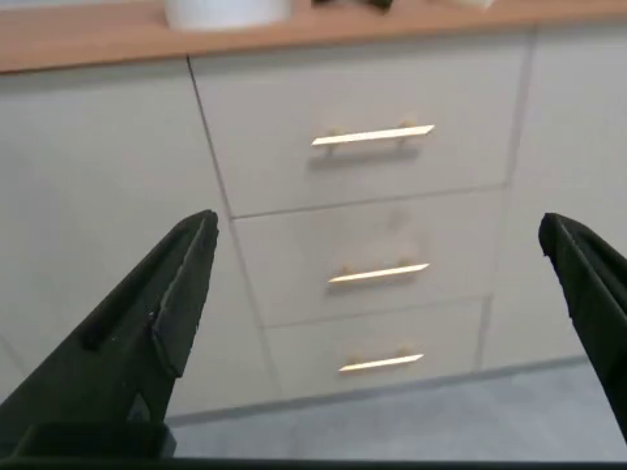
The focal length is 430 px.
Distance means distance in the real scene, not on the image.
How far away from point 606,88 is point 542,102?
8.6 cm

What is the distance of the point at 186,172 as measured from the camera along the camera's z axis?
0.56 meters

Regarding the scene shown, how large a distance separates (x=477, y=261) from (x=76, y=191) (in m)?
0.58

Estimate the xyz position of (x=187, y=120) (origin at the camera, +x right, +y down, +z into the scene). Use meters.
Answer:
(-0.146, -0.134, 0.517)

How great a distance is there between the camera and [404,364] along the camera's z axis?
0.84m

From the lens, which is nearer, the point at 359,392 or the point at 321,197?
the point at 321,197

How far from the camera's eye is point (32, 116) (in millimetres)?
503

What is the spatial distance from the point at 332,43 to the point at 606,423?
878mm

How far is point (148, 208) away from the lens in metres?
0.58

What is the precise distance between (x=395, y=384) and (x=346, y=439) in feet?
0.49

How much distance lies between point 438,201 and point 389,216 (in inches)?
2.87

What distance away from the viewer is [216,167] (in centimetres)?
55.6

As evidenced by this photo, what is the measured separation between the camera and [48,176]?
1.796 ft

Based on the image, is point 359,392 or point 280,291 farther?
point 359,392

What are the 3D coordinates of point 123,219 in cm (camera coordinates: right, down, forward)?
(-24.9, -2.0, 59.1)

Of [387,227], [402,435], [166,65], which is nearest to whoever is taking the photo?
[166,65]

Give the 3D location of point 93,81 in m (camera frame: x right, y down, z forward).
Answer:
(-0.237, -0.167, 0.487)

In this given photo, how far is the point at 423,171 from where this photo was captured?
1.903ft

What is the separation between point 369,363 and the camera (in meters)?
0.82

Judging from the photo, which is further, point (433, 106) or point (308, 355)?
point (308, 355)

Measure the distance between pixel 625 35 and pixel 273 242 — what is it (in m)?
0.52

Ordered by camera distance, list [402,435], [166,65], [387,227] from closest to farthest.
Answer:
[166,65] → [387,227] → [402,435]

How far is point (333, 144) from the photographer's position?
0.55 m
